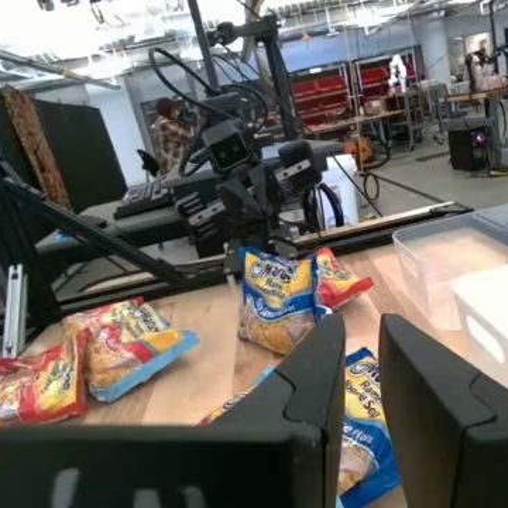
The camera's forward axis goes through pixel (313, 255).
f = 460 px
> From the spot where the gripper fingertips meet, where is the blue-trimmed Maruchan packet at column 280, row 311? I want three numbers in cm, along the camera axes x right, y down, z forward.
(-5.3, 4.3, 40.7)
